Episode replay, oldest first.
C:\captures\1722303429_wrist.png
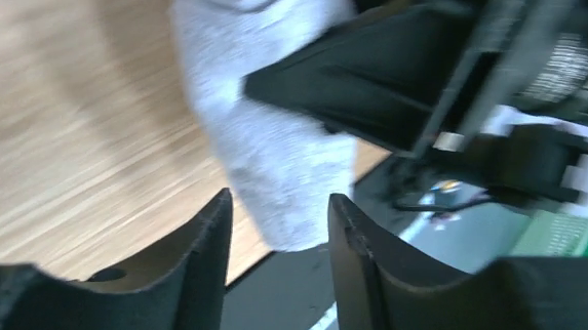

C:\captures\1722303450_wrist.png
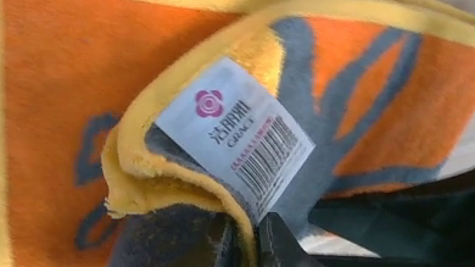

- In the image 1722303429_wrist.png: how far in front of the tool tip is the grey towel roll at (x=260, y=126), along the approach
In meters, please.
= 0.045
